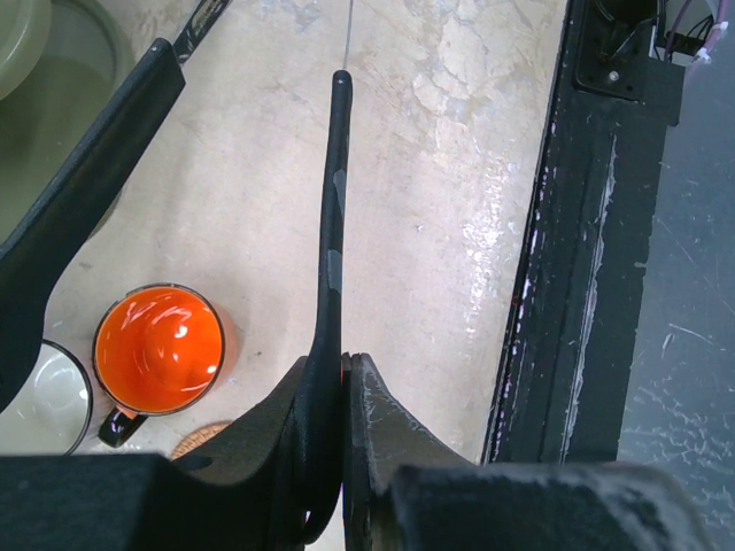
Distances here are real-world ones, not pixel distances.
The spot at pixel x=253, y=240 and the spot at pixel x=718, y=325 sit about 43.7 centimetres from each other.
In this image, the depth of the spot at pixel x=524, y=105 is roughly 47.7 centimetres.
In camera coordinates, the spot at pixel x=404, y=428 has a depth of 8.8 centimetres.
The distance from the camera to the spot at pixel x=611, y=95 comes out to 47.8 centimetres.
In camera coordinates, the spot at pixel x=718, y=325 has a depth of 46.2 centimetres.
The spot at pixel x=317, y=417 has a depth from the camera of 9.9 centimetres.
The spot at pixel x=306, y=77 is at a depth of 45.6 centimetres.
The range from the camera to the spot at pixel x=253, y=240 is 43.0 centimetres.
